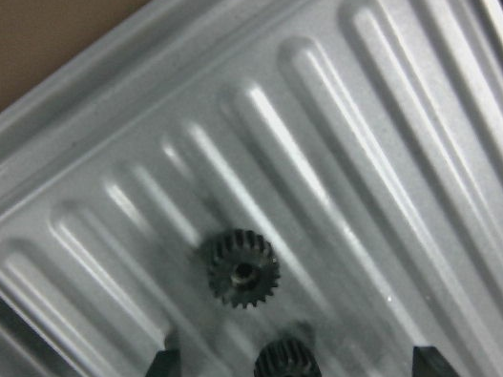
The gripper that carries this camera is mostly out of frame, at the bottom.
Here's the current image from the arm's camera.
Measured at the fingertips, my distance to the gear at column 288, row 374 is 18 millimeters.
